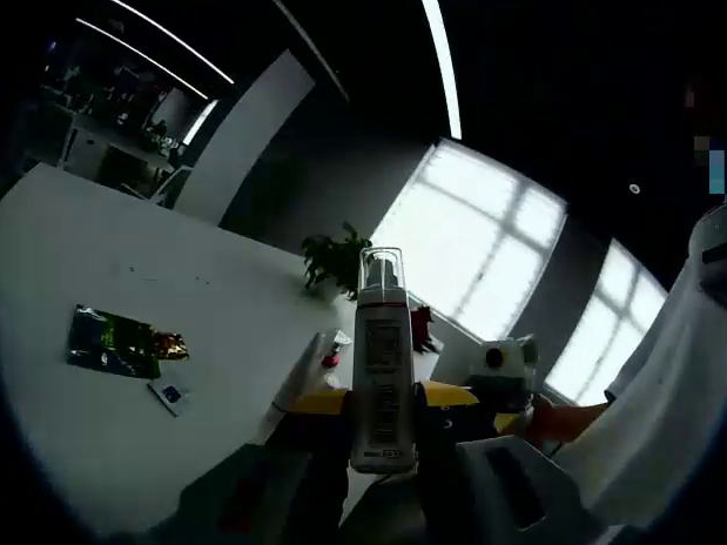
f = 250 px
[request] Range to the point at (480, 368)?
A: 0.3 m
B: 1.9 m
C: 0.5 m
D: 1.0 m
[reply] A: 0.3 m
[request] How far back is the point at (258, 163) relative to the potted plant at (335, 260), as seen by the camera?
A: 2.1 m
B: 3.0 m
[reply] A: 2.1 m
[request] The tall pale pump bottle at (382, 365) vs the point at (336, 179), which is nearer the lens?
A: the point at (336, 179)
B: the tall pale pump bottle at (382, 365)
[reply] B: the tall pale pump bottle at (382, 365)
